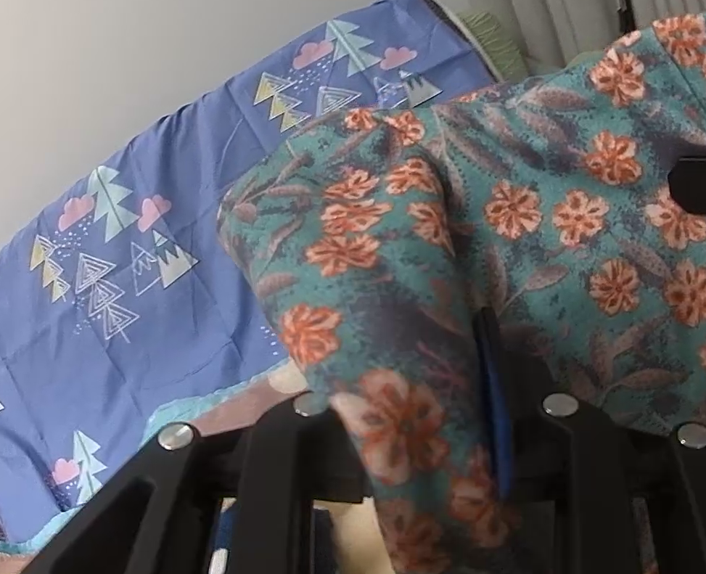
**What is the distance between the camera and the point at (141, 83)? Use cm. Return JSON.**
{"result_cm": 82.3}

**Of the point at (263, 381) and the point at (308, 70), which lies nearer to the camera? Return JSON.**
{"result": "point at (263, 381)"}

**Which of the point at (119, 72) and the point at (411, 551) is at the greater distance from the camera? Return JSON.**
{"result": "point at (119, 72)"}

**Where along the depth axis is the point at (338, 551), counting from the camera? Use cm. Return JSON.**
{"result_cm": 34.9}

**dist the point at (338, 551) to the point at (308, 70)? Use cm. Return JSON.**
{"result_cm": 83.3}

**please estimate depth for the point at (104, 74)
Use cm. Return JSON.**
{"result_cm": 78.1}

